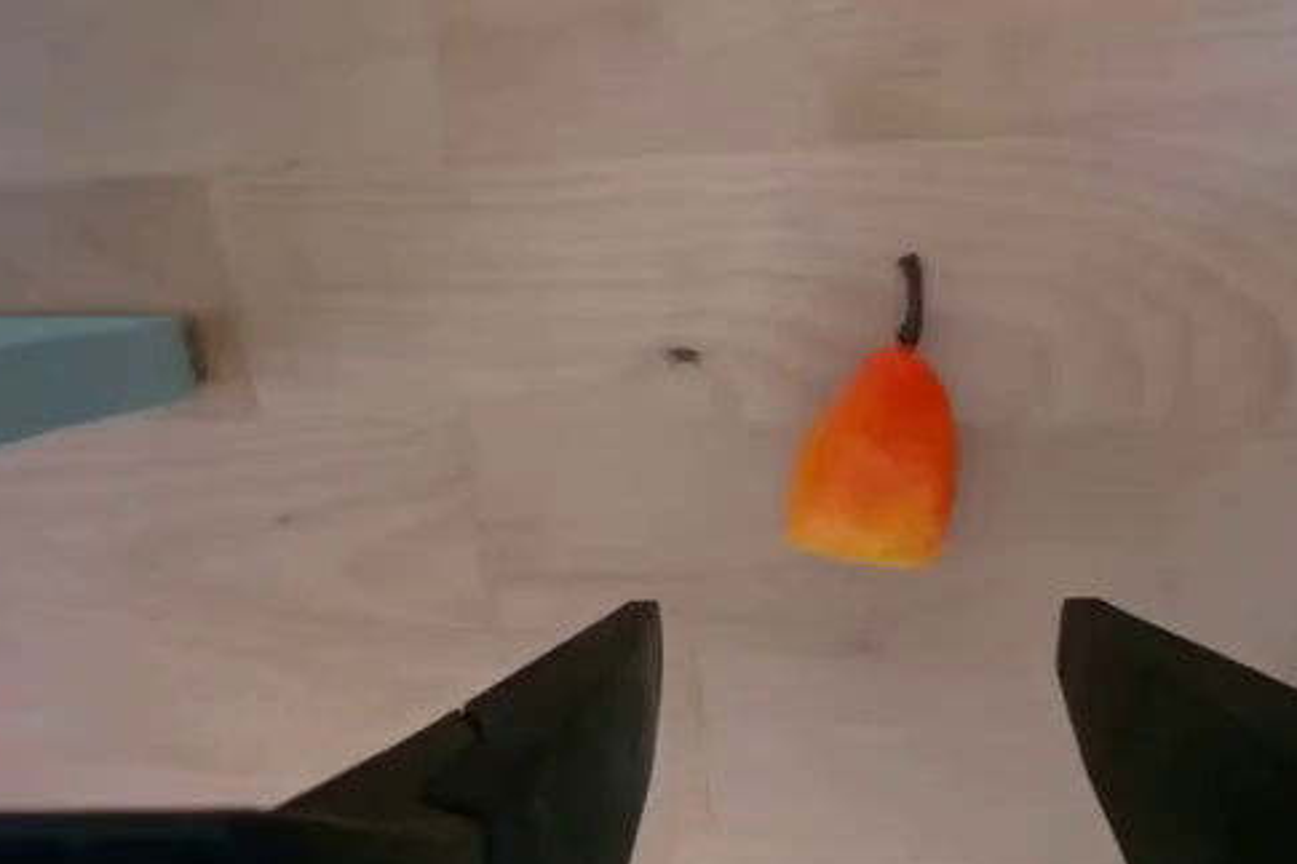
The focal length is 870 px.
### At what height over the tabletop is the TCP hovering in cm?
I'd estimate 5 cm.

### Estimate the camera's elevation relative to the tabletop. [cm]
It's 15 cm up.

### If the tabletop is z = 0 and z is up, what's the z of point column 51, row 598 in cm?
Its height is 0 cm.

